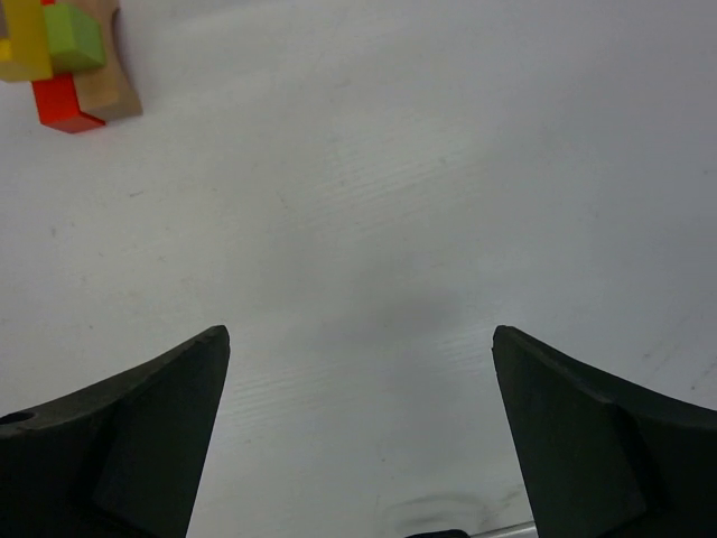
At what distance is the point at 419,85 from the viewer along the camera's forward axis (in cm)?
25.6

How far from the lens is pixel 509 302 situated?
0.852 feet

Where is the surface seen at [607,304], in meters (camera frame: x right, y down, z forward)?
(0.140, 0.017, 0.255)

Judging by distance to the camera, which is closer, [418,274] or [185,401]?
[185,401]

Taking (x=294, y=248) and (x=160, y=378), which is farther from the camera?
(x=294, y=248)

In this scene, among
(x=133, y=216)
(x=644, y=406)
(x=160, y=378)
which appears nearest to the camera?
(x=644, y=406)

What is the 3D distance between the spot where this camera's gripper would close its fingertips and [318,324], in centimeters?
12.6

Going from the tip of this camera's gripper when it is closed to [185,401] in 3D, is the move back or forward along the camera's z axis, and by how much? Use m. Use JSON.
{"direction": "back", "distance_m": 0.037}

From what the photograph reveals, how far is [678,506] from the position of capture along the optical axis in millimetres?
65

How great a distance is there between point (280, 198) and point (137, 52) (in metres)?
0.13

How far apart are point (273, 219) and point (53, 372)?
18.3cm

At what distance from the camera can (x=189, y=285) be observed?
0.908 feet

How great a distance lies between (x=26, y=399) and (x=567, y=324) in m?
0.35

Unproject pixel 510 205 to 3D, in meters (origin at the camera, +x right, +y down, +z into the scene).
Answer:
(0.083, -0.041, 0.255)

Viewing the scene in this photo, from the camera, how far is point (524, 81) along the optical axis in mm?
250

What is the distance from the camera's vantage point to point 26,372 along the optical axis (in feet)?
0.96

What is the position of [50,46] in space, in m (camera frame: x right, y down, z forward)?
(-0.163, -0.118, 0.225)

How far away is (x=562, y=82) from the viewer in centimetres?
24.8

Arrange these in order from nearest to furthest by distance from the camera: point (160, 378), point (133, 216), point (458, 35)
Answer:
1. point (160, 378)
2. point (458, 35)
3. point (133, 216)

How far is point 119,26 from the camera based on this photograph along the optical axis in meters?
0.27

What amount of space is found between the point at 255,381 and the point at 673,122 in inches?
11.33

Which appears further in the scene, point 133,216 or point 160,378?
point 133,216

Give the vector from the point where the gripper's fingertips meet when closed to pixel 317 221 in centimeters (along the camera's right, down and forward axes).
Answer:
(-2.9, -5.1, 11.7)

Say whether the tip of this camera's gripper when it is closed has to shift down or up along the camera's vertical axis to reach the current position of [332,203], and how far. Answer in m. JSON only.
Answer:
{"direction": "up", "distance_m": 0.061}

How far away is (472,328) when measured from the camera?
0.26 m

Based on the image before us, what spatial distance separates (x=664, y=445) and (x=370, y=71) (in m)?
0.24

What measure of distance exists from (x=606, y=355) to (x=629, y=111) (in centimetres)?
14.0
